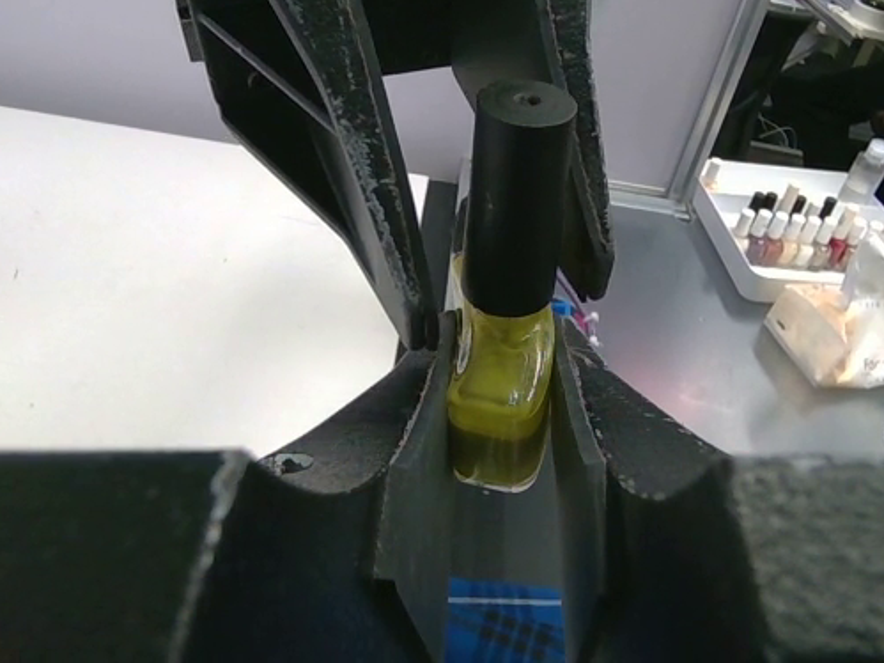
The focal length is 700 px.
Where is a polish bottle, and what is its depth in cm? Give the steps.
Position in the image: (504, 433)
Endpoints: (490, 486), (527, 82)
Span in the image = sqrt((527 - 490)^2 + (486 - 82)^2) = 406 px
True span ≈ 6.8 cm
Distance from the camera = focal length * true span / span in the image = 700 * 6.8 / 406 = 11.7 cm
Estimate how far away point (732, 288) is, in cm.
80.4
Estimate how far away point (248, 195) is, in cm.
77.0
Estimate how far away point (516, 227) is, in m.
0.11
